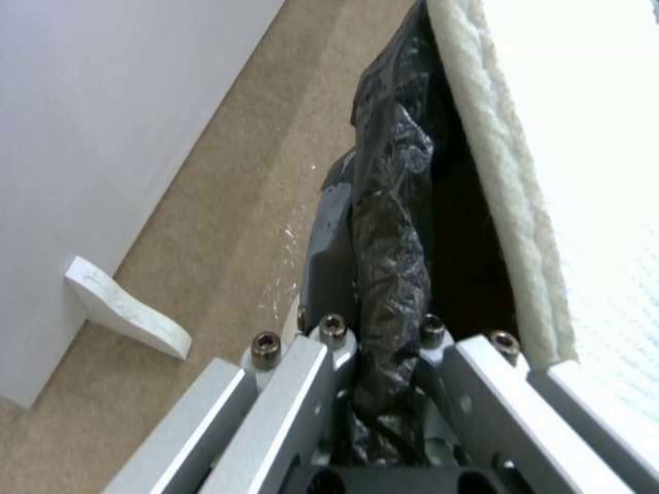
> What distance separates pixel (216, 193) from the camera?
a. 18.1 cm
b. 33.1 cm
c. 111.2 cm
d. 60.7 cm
d
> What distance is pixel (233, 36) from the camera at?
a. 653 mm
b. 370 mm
a
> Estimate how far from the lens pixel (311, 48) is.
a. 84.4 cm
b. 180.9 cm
a
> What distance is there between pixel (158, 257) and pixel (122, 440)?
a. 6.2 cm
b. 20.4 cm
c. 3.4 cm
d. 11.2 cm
b
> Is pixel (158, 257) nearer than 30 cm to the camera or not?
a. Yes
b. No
b
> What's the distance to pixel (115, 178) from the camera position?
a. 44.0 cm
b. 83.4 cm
a
